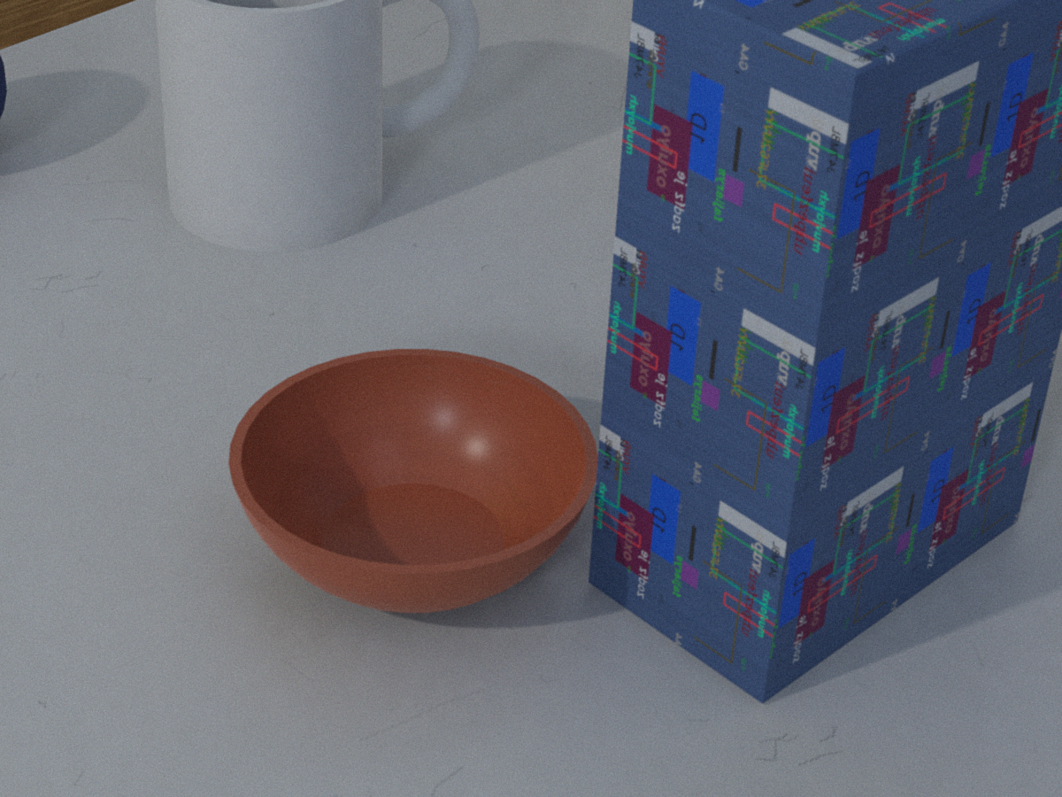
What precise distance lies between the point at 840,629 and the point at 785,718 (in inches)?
1.12

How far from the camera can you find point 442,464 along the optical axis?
1.809 ft

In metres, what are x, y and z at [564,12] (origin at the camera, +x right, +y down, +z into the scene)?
(0.013, -0.148, 0.797)

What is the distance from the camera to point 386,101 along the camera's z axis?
0.732m

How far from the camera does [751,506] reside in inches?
18.39

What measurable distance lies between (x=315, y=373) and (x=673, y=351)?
116 millimetres

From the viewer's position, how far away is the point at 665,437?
48.0cm

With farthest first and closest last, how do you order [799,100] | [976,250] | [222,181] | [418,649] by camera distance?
1. [222,181]
2. [418,649]
3. [976,250]
4. [799,100]

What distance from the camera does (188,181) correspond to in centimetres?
64.4

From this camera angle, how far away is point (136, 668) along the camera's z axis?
0.494 meters

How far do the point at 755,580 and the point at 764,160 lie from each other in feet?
0.346

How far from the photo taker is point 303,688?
49.1cm

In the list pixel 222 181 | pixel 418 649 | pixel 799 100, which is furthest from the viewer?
pixel 222 181

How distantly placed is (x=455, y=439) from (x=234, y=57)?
0.142 meters

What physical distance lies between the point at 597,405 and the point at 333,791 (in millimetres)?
164

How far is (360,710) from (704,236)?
0.139m

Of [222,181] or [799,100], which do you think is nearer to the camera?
[799,100]

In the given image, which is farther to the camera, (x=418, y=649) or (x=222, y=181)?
(x=222, y=181)

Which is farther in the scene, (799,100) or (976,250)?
(976,250)

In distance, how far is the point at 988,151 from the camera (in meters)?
0.447

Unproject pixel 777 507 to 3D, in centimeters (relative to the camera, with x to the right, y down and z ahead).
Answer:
(5.5, 2.4, 46.1)

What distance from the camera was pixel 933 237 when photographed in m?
0.447

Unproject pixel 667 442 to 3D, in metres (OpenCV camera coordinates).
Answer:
(0.032, 0.010, 0.480)
